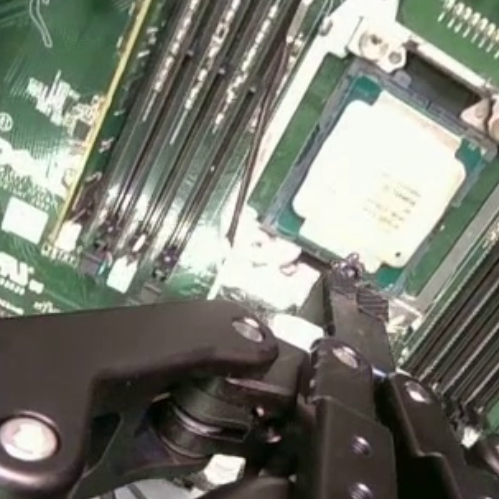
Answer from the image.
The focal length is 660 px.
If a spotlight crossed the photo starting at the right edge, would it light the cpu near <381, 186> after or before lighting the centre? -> before
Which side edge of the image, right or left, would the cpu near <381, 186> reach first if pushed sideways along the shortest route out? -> right
